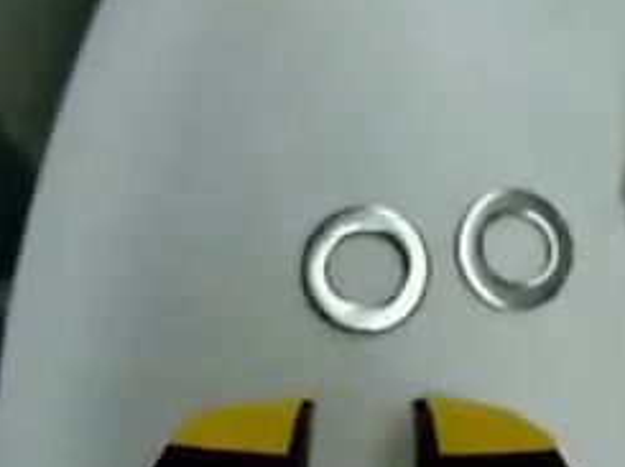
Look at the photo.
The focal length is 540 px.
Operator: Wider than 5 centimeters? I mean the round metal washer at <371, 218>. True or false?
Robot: False
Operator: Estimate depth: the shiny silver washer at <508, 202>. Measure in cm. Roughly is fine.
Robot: 16
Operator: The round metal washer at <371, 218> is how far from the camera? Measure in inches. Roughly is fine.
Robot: 6
